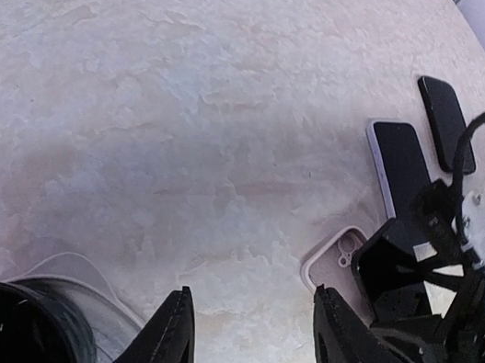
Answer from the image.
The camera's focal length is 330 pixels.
Exercise: find the lateral displacement from the fingertips to the phone seen at (442, 105). No need to be exact. Tell me briefly.

Close to 0.28m right.

